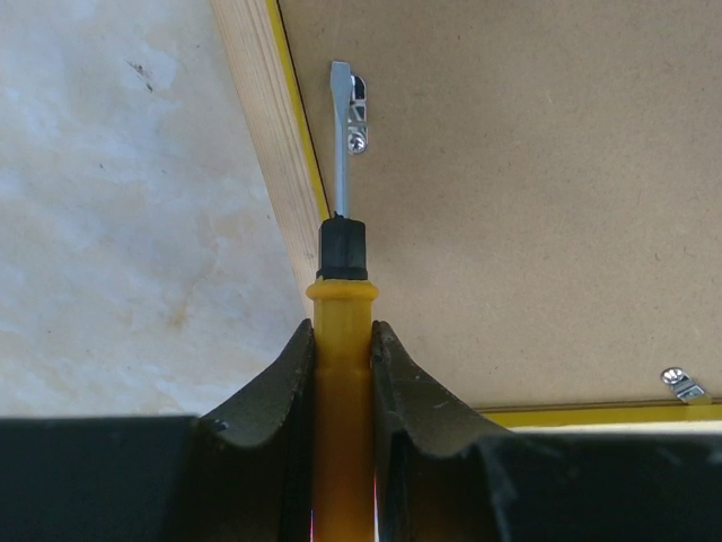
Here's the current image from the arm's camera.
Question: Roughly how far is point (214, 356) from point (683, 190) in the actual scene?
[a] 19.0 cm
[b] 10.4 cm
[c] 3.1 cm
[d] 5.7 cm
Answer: [a]

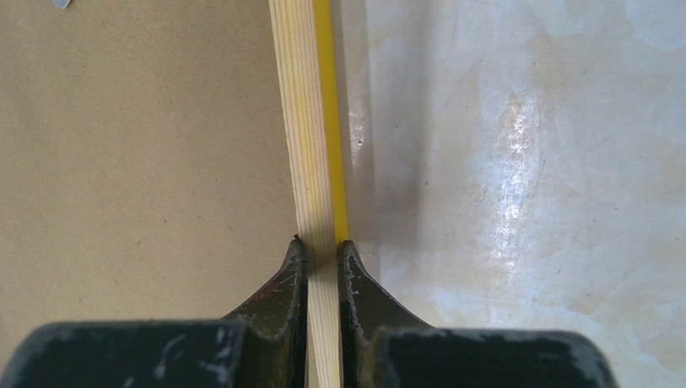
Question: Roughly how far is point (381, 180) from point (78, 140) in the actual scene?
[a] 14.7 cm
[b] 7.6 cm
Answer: [a]

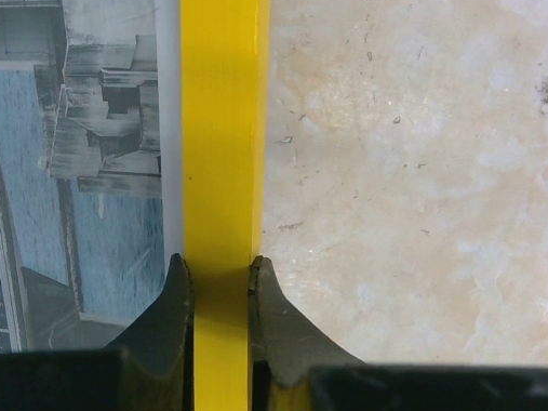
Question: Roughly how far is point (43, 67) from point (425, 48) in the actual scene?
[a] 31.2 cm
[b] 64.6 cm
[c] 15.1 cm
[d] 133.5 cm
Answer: [c]

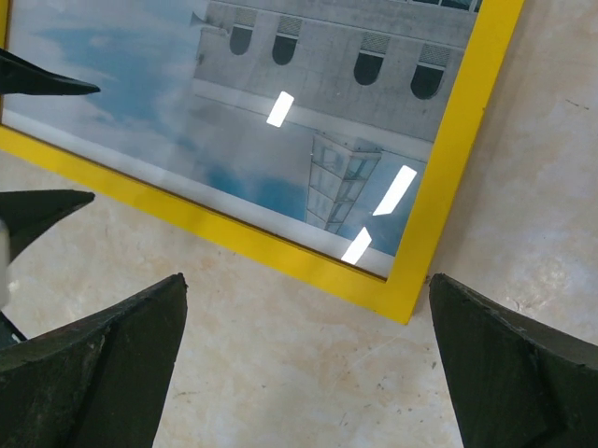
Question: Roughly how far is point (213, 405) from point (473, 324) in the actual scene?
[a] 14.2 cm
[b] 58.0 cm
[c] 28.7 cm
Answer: [c]

